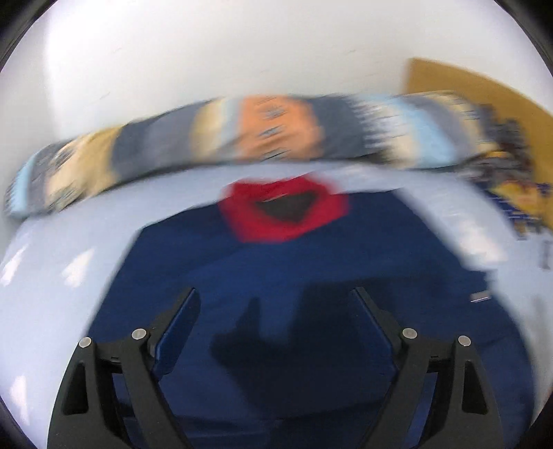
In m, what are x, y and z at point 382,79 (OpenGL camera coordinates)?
(0.564, 0.802, -0.807)

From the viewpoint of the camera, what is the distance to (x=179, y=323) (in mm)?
74

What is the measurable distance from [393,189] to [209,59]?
84.7 centimetres

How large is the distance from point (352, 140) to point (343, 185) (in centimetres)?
10.8

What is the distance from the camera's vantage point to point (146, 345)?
0.063 m

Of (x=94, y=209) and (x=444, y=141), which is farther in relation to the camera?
(x=444, y=141)

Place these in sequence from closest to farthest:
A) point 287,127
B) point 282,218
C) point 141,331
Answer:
point 141,331
point 282,218
point 287,127

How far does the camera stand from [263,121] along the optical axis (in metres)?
0.408

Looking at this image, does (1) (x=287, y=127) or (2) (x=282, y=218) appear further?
(1) (x=287, y=127)

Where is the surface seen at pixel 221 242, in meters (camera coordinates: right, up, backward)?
(-0.066, -0.014, -0.251)

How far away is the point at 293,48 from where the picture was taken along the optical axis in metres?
0.667

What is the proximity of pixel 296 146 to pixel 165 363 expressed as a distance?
431mm

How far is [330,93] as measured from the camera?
0.845 metres

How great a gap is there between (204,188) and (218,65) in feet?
2.211

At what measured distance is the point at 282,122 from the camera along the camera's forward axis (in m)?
0.411

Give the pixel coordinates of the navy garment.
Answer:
(294, 276)

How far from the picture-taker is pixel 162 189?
0.397 m

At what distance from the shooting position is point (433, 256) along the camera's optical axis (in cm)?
22.3
